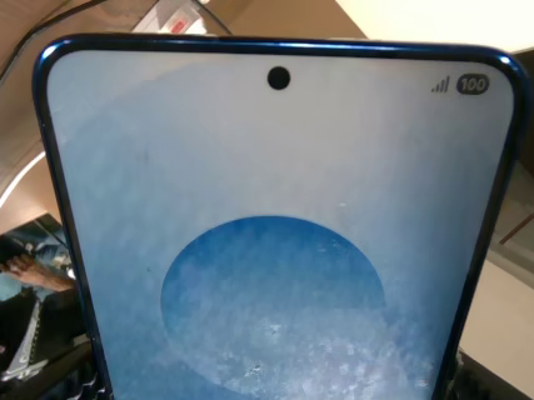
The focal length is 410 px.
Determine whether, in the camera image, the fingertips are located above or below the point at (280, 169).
In the camera image, the fingertips are below the point at (280, 169).
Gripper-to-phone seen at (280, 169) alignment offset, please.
Slide 2 millimeters to the right and 51 millimeters up.
